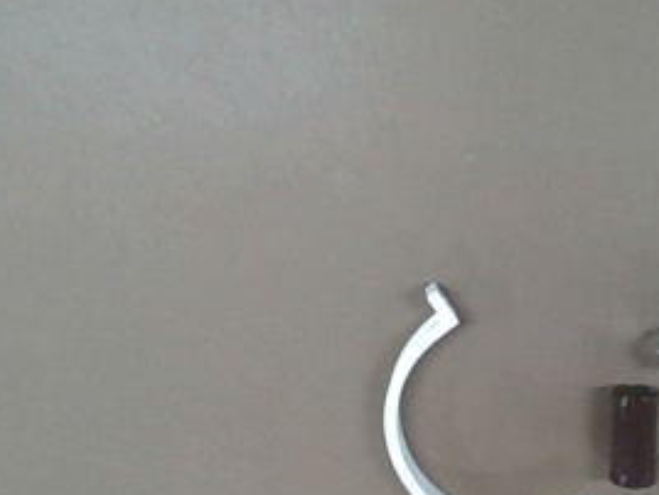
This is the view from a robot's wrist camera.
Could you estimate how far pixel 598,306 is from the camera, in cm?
59.6
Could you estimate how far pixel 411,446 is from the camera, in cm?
62.7
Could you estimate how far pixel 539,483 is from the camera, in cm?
61.7
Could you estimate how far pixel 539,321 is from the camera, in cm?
60.4
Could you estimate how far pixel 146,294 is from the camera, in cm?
64.3
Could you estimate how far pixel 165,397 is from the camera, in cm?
65.0
